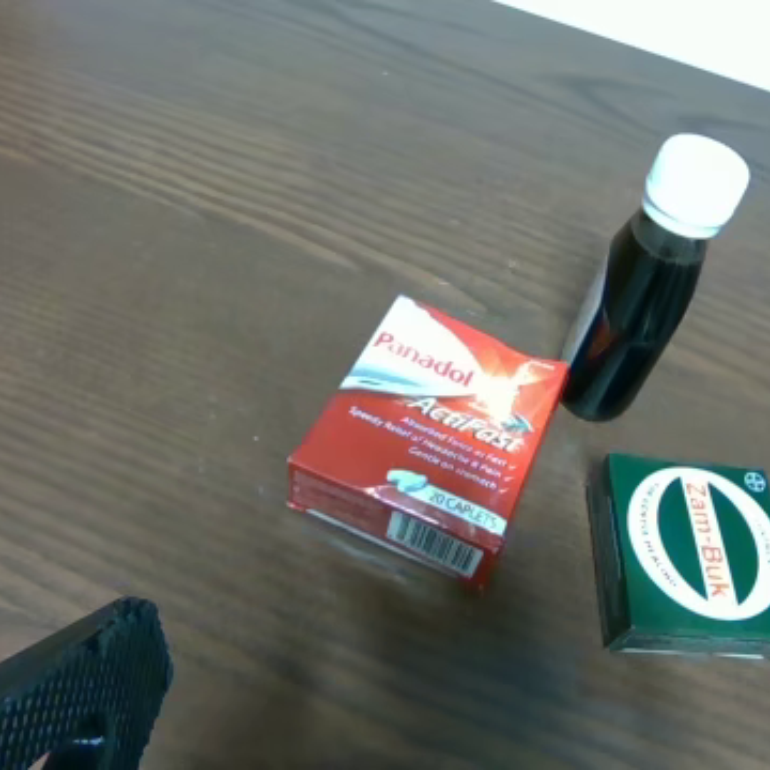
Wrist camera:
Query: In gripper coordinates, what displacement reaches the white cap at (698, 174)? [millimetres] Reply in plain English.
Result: In the gripper's frame, the offset from the fingertips to the white cap at (698, 174) is 70 millimetres right, 36 millimetres up and 156 millimetres forward.
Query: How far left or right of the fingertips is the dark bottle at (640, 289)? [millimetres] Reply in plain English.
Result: I need to move sideways to line up with the dark bottle at (640, 289), and the move is 57 millimetres right.
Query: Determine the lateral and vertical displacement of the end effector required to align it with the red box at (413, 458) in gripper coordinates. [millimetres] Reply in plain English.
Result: To center the red box at (413, 458) on the tool axis, the gripper moves 20 millimetres left and 47 millimetres down.
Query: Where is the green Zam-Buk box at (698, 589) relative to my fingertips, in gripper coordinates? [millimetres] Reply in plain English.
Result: The TCP reaches the green Zam-Buk box at (698, 589) after a tool-frame translation of 71 millimetres right, 83 millimetres down and 99 millimetres forward.
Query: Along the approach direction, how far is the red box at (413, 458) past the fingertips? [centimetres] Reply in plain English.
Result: The approach depth from the fingertips to the red box at (413, 458) is about 11.9 centimetres.
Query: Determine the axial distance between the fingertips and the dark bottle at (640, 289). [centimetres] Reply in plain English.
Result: Only counting the approach direction, the dark bottle at (640, 289) is forward of the fingertip plane by 16.0 centimetres.
